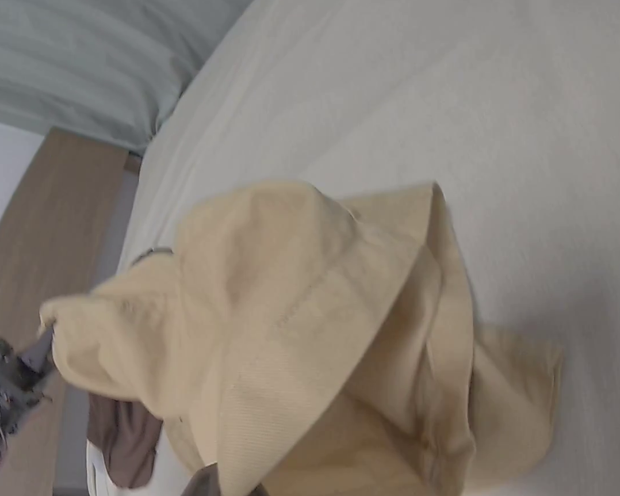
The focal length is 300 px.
In this picture, how far from the camera is the point at (473, 129)? Roughly is fine.
=> 8 inches
Tell which is farther away: the point at (56, 259) or the point at (396, 140).
=> the point at (56, 259)
The point at (466, 318): more than 10 inches from the lens or not? (Y/N)
=> N
